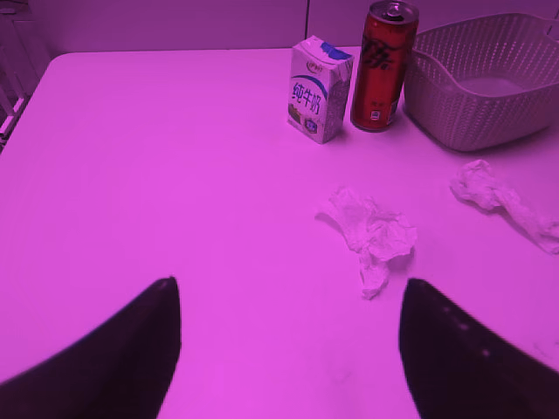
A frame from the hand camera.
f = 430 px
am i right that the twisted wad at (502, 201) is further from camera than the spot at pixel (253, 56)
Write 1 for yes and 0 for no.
0
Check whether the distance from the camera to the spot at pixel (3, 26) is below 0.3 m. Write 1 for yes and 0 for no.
0
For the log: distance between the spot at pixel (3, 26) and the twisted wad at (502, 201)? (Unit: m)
It comes to 0.718 m.
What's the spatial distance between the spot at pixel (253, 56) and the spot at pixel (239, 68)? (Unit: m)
roughly 0.041 m
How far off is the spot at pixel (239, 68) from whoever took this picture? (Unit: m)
It's roughly 0.657 m from the lens.
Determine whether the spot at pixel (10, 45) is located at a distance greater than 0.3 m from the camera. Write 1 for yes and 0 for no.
1
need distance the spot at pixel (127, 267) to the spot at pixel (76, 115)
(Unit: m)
It comes to 0.265 m.
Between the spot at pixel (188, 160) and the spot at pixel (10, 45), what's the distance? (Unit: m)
Straight line: 0.384 m.
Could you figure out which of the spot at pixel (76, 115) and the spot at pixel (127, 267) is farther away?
The spot at pixel (76, 115) is further away.
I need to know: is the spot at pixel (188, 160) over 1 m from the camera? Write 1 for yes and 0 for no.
0
